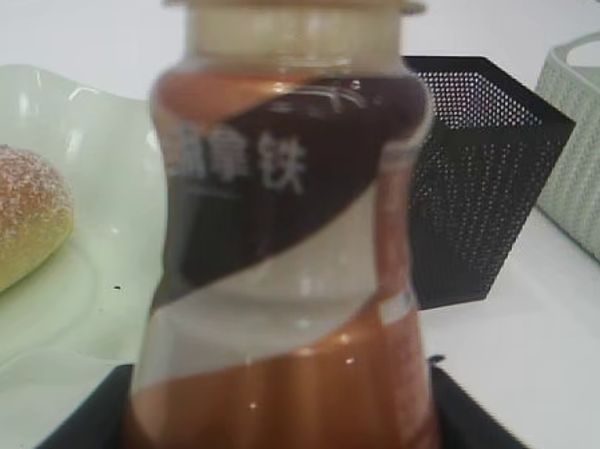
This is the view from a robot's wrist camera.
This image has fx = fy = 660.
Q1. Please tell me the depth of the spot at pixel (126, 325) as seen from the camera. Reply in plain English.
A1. The image puts the spot at pixel (126, 325) at a depth of 11.6 inches.

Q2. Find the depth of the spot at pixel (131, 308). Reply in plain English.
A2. The spot at pixel (131, 308) has a depth from the camera of 11.9 inches.

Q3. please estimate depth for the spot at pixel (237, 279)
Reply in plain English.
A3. The camera sees the spot at pixel (237, 279) at a depth of 3.2 inches.

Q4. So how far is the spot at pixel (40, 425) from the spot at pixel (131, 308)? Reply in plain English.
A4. The 3D distance between the spot at pixel (40, 425) and the spot at pixel (131, 308) comes to 2.8 inches.

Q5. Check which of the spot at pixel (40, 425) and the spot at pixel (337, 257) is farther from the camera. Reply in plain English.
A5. Between the spot at pixel (337, 257) and the spot at pixel (40, 425), the one that lies farther from the camera is the spot at pixel (40, 425).

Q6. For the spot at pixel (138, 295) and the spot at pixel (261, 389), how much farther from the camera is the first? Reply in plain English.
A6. Relative to the spot at pixel (261, 389), the spot at pixel (138, 295) is further back by 9.0 inches.

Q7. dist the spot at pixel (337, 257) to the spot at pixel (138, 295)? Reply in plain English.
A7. From the spot at pixel (337, 257) to the spot at pixel (138, 295) it is 9.6 inches.

